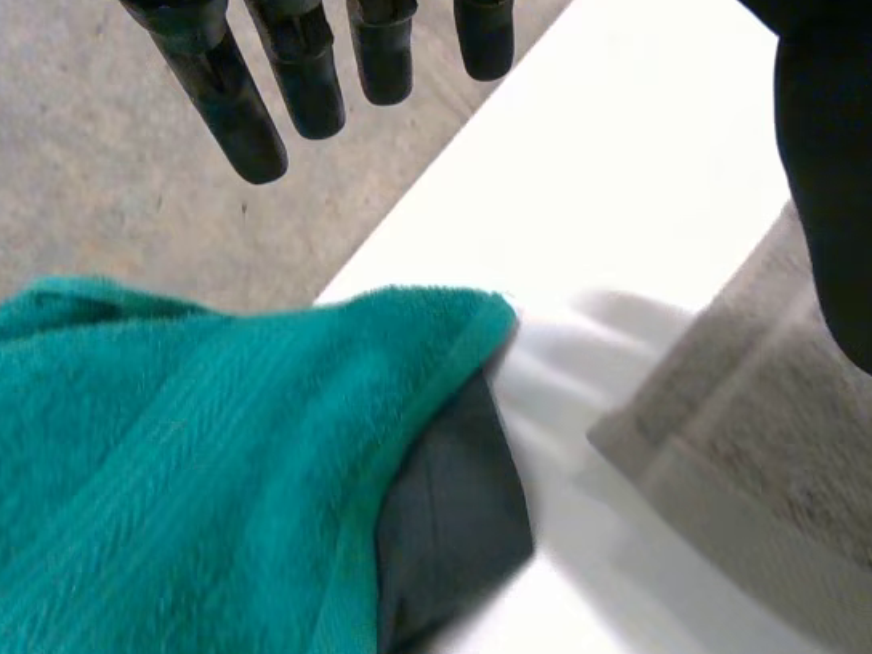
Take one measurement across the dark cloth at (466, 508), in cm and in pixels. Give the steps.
Real span ≈ 4.8 cm
Edges: (382, 510), (528, 507)
Span in the image = √((528 − 382)² + (510 − 507)²) = 146 px
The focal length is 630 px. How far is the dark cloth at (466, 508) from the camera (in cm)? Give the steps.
Distance from the camera = focal length × real span ÷ span in the image = 630 × 4.8 ÷ 146 = 20.7 cm
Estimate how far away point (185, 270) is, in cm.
54.0
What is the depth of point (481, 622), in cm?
19.7
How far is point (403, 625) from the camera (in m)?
0.18
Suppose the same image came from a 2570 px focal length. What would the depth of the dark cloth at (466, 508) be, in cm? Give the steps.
Distance from the camera = focal length × real span ÷ span in the image = 2570 × 4.8 ÷ 146 = 84.5 cm
